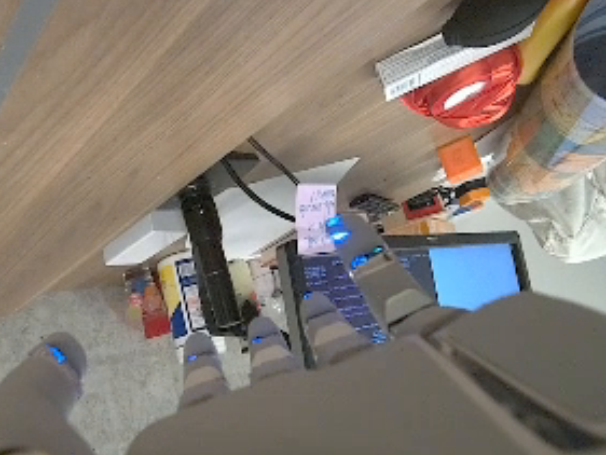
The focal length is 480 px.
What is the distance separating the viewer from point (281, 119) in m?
0.598

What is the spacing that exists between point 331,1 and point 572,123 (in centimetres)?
37.1

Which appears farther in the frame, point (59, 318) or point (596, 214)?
point (596, 214)

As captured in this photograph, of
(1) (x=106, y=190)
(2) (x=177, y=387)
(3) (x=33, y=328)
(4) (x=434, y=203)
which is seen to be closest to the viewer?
(1) (x=106, y=190)

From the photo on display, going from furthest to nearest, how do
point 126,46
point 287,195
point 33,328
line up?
point 33,328 → point 287,195 → point 126,46

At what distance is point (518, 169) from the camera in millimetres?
845

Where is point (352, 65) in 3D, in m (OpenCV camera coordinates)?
(0.045, -0.156, 0.546)

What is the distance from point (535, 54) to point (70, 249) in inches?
23.68

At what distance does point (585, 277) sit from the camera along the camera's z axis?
1945mm

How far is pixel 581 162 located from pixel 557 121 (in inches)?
4.76

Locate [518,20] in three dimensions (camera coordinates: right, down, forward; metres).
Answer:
(0.177, -0.164, 0.489)

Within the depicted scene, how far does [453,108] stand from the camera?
0.629 metres

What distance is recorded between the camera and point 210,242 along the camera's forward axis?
62.6cm

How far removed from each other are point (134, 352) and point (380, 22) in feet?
3.054

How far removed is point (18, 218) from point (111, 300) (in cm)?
65.4

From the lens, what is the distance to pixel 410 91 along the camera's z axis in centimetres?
61.5

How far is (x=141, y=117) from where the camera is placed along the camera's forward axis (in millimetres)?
401

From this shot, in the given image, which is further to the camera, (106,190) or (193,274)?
(193,274)

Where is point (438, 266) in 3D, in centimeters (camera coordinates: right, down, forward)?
(19.6, 5.8, 81.3)

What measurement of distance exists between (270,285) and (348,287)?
69.8cm

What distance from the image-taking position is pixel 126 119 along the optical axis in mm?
394

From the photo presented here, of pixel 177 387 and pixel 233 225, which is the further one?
pixel 177 387

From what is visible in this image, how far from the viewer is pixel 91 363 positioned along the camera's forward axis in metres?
0.993
